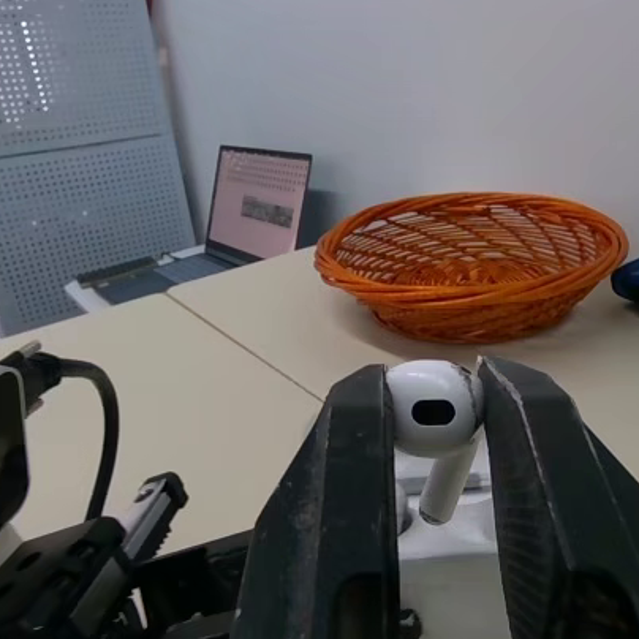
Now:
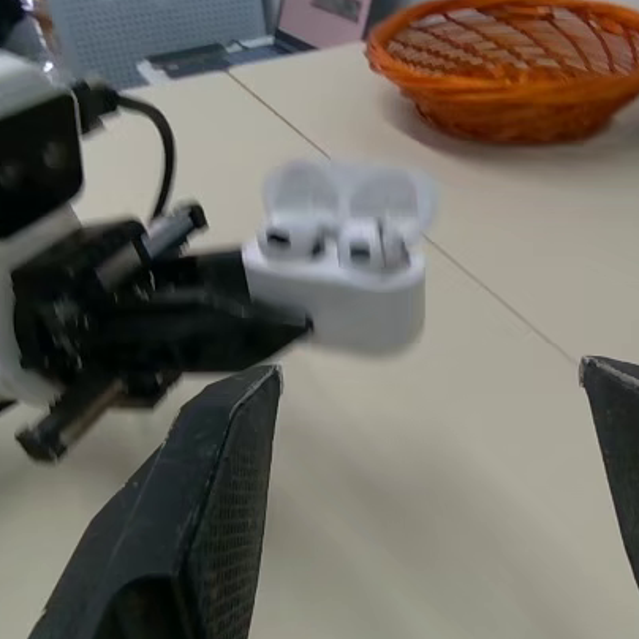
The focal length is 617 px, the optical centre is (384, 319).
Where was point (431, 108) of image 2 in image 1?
[393, 315]
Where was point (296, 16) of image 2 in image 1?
[227, 226]
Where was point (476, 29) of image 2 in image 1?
[418, 229]
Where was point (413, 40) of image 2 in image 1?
[358, 245]
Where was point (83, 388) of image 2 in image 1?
out of view
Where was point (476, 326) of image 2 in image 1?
hidden
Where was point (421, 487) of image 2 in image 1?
out of view
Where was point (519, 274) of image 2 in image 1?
hidden
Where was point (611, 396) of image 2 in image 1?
on the gripper
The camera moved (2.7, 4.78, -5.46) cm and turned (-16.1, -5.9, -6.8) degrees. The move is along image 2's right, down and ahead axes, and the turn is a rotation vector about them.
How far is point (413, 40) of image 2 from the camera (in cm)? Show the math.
Same point in image 1: (358, 245)
Lens distortion: small
Without the rotation = (358, 245) rotated by (16.1, 5.9, 6.8) degrees = (443, 59)
Shift in x = 443 - 413 = 30 px
Pixels from centre = 443 - 384 = 59 px
Depth = (focal length · move right - pixels from centre · move ahead) / shift = (617 · 2.7 - 59 · (-5.46)) / 30 = (1665.9 - (-322.14)) / 30 = 1988.04 / 30 = 66.3 cm
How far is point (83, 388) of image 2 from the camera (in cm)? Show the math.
Same point in image 1: out of view, so can't triangulate
Depth by eye ≈ 20.5 cm
